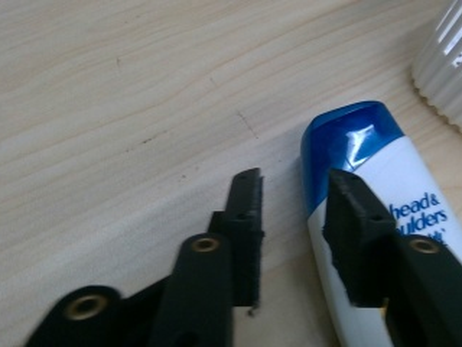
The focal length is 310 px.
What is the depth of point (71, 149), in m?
0.15
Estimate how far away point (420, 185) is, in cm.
11.1
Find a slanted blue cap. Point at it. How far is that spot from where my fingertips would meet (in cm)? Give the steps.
Where the fingertips would meet: at (293, 194), depth ≈ 11.4 cm
Slanted blue cap: at (351, 132), depth ≈ 11.8 cm
Forward = object depth - fingertip depth = 11.8 - 11.4 = 0.4 cm
Right of the fingertips ≈ 2.2 cm
Down from the fingertips ≈ -2.3 cm
Distance = sqrt(forward^2 + right^2 + down^2) = sqrt(0.4^2 + 2.2^2 + (-2.3)^2) = 3.2 cm
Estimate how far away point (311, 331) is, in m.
0.13
